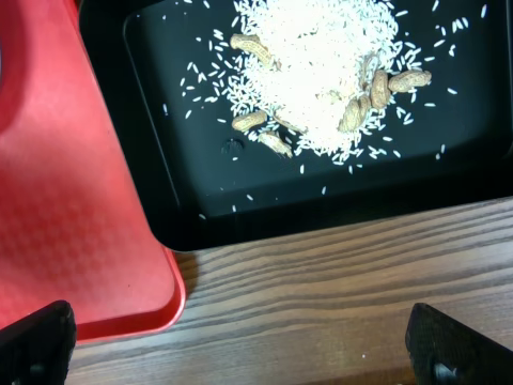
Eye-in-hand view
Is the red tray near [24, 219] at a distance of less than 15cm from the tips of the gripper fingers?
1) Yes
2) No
2) No
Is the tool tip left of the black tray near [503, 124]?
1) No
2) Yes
2) Yes
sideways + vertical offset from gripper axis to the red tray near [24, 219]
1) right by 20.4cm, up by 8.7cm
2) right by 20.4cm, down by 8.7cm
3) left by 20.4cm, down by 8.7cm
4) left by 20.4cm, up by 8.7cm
3) left by 20.4cm, down by 8.7cm
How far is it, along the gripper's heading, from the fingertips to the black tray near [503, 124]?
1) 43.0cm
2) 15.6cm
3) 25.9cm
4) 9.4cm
2) 15.6cm
